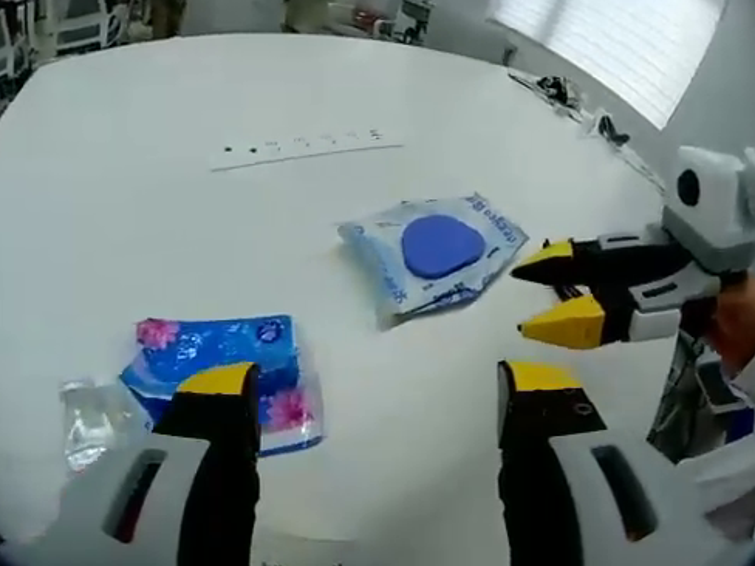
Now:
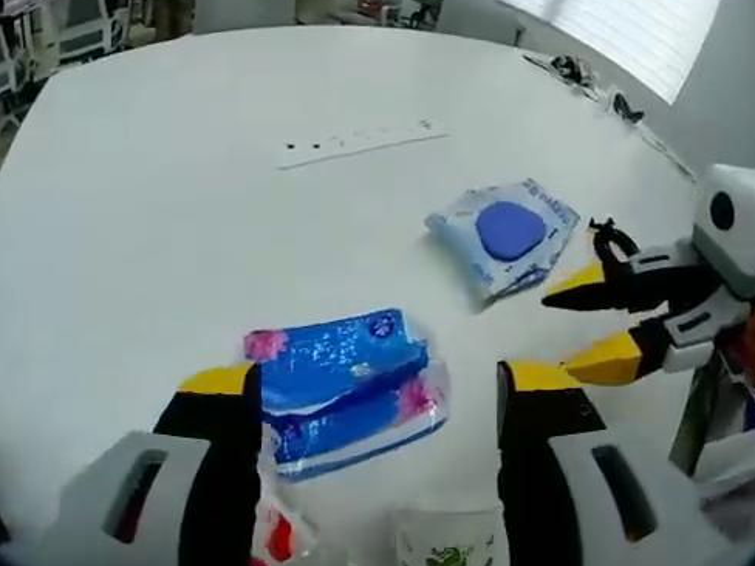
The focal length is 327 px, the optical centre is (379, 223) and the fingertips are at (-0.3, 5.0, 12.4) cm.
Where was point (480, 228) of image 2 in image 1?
[405, 241]
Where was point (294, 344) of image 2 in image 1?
[184, 336]
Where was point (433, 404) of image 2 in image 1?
[308, 419]
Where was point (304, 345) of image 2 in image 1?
[192, 339]
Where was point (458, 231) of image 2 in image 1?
[377, 243]
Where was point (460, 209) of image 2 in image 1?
[384, 220]
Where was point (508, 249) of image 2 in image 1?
[432, 266]
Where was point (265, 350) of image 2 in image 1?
[156, 338]
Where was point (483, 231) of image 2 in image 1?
[408, 244]
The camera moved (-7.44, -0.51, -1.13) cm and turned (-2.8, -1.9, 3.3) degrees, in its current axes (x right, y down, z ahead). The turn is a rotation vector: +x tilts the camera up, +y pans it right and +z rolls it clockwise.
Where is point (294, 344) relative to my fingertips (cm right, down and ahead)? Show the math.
Match in image 1: (184, 336)
Lens distortion: too large to triangulate
Depth by eye ≈ 22.6 cm
Right of the camera ≈ -6.3 cm
Down from the camera ≈ 9.0 cm
Offset = (right, down, depth) - fingertips = (-6.3, 9.0, 22.6) - (-0.3, 5.0, 12.4) = (-6.0, 4.0, 10.2) cm
Between the fingers? no
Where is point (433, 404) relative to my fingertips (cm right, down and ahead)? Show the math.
Match in image 1: (308, 419)
Lens distortion: too large to triangulate
Depth by eye ≈ 21.5 cm
Right of the camera ≈ 4.1 cm
Down from the camera ≈ 13.6 cm
Offset = (right, down, depth) - fingertips = (4.1, 13.6, 21.5) - (-0.3, 5.0, 12.4) = (4.4, 8.6, 9.1) cm
Between the fingers? no
